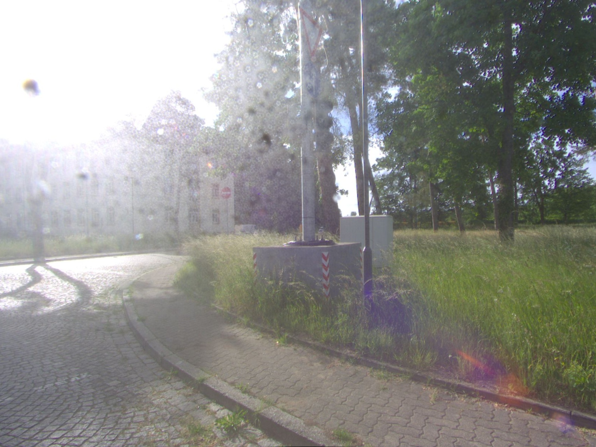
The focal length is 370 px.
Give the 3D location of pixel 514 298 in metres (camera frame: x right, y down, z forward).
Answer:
(2.56, 0.85, 4.23)

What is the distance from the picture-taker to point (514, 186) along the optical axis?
50.5ft

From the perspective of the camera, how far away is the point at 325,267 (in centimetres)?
547

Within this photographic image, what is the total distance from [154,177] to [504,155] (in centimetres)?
3868

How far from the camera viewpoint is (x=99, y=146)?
45.9 metres

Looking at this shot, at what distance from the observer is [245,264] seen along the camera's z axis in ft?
18.8

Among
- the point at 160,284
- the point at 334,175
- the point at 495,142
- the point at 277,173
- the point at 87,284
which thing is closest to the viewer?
the point at 160,284

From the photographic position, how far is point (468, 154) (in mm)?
15633

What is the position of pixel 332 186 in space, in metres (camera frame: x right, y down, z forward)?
(1.22, -1.26, 12.78)

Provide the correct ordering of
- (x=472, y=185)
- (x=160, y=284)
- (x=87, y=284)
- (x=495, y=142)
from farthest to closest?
(x=472, y=185), (x=495, y=142), (x=87, y=284), (x=160, y=284)

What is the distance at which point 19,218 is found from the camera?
55.1 meters

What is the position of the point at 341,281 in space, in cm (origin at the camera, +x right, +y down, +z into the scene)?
(67, 84, 549)

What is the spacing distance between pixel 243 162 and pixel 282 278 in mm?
14175

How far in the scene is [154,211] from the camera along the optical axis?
144 ft

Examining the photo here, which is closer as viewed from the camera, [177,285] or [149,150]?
[177,285]

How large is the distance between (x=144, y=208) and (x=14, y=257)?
75.7 feet

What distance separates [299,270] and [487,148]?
12.9 m

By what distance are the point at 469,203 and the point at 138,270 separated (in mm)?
15607

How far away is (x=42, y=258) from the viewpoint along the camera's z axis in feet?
64.1

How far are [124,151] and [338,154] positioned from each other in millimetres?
40428

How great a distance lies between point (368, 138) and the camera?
4479mm

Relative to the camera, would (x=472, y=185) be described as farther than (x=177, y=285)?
Yes

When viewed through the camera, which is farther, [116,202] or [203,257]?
[116,202]
